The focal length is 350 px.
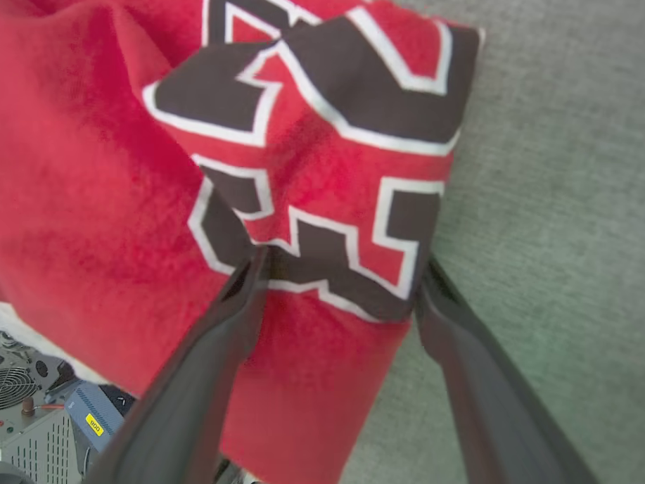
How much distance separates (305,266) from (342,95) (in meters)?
0.05

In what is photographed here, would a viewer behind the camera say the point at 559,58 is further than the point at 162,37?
No

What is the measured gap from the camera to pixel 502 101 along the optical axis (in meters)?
0.08

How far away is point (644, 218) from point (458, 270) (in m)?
0.05

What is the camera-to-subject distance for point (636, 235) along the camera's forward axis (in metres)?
0.08

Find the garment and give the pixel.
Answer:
(60, 162)

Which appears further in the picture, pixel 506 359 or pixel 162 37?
pixel 162 37

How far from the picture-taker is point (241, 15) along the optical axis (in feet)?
0.29

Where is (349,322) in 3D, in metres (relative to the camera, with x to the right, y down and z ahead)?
(0.008, 0.024, 0.102)

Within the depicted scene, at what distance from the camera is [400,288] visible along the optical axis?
0.09m

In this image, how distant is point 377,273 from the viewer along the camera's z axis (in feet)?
0.29

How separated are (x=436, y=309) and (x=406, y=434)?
0.205 feet

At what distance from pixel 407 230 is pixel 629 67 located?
63 millimetres

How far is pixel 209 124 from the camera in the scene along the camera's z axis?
0.08 meters

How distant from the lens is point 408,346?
0.11 meters

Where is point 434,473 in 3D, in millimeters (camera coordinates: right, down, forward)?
(39, 81, 119)

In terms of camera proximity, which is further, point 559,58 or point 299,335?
point 299,335

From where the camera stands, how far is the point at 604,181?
8.0 cm
